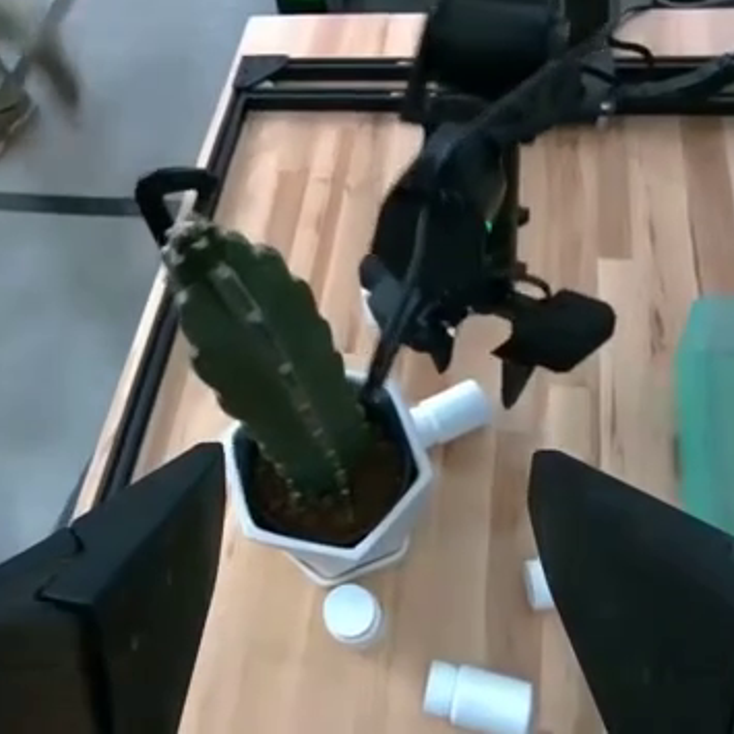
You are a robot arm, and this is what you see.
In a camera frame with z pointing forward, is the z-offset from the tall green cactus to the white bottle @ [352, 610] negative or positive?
positive

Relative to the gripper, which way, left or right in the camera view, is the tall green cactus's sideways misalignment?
left

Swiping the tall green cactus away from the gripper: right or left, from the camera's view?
left

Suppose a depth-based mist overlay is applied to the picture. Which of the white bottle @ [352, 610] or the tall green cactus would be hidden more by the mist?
the white bottle

